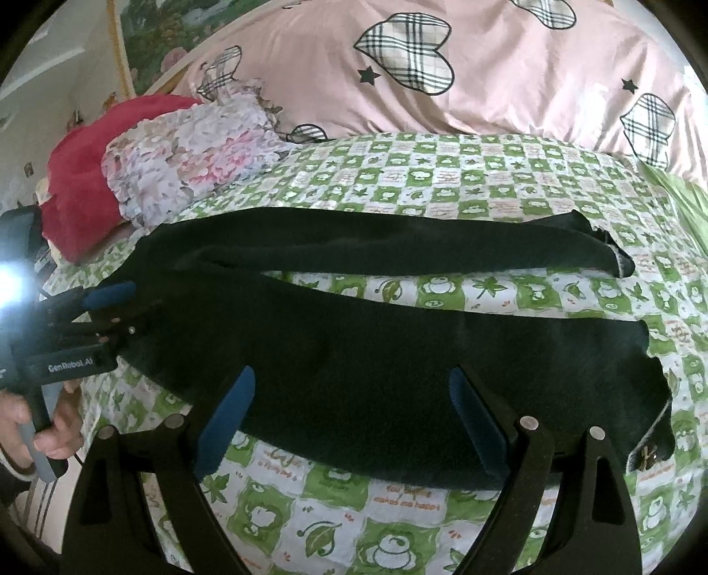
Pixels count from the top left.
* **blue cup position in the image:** not in view
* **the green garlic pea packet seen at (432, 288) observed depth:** not in frame
* **distance camera to the spot at pixel (380, 343):** 17.9 cm
* **the spot at pixel (328, 224) ↔ the spot at pixel (551, 111) distance:** 49.5 cm
* **green checked sheet in frame:** YES
